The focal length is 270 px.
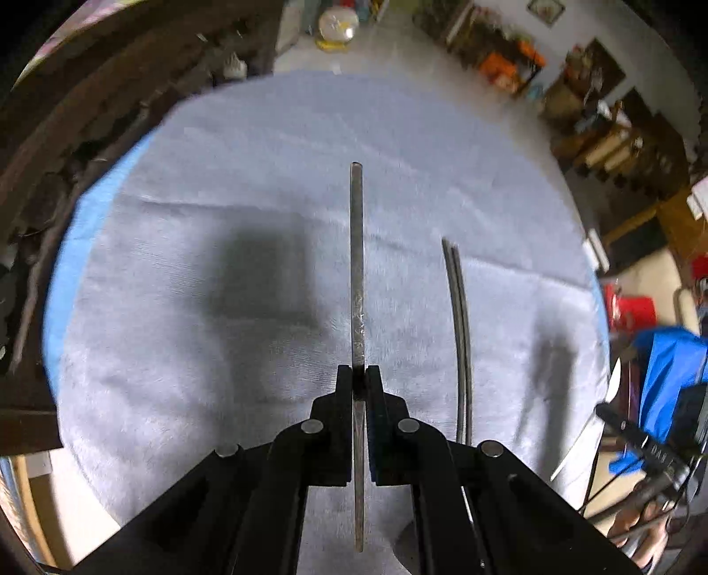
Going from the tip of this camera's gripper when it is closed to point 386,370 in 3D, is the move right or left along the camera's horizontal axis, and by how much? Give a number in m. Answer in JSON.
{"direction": "right", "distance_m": 0.028}

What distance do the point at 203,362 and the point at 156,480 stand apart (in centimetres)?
11.9

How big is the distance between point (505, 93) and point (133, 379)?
4.32m

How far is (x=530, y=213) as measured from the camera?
385 millimetres

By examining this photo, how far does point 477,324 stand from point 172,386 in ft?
0.99

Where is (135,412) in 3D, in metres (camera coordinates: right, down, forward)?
(-0.182, 0.091, 0.157)

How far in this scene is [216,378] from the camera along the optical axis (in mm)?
190

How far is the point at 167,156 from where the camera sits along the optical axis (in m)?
0.23

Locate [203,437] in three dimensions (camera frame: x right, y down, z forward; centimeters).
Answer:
(-11.9, 10.6, 17.2)

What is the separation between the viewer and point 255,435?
0.18 meters

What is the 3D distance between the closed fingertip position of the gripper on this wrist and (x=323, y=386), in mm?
91

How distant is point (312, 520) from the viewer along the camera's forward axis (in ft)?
0.57

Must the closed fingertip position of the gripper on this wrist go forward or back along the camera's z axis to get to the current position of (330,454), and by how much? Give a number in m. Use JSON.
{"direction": "back", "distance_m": 0.061}

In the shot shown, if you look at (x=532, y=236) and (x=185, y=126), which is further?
(x=532, y=236)

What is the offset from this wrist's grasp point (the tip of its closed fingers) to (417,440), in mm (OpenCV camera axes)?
(18, 5, -61)

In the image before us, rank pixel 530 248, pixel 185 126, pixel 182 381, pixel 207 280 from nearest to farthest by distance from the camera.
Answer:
pixel 182 381, pixel 207 280, pixel 185 126, pixel 530 248

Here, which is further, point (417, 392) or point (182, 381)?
point (417, 392)

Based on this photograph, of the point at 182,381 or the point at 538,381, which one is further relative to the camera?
the point at 538,381

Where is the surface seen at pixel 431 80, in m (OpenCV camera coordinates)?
(0.702, -2.031, 1.773)

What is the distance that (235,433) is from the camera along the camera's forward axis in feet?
0.59

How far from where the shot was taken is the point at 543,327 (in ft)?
1.02

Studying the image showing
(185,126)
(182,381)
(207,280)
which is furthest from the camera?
(185,126)

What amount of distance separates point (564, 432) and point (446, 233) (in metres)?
0.34

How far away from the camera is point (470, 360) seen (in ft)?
0.85

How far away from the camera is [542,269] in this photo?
346mm

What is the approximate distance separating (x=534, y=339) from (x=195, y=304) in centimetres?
38.5

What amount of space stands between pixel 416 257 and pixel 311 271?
11.1 cm
